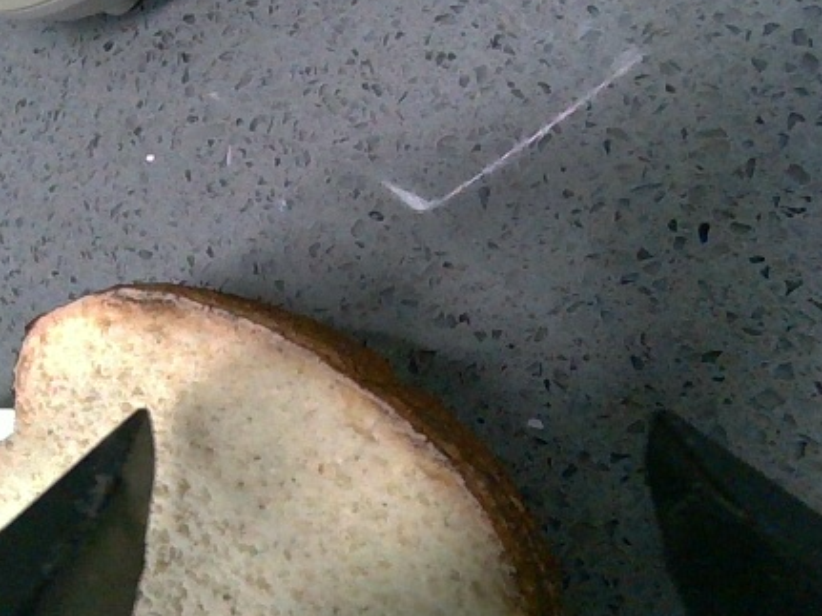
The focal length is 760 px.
> Along the hand's own axes, what displacement gets it to the bread? Don't use digits.
Left: five millimetres; down: nine millimetres; back: thirteen millimetres.
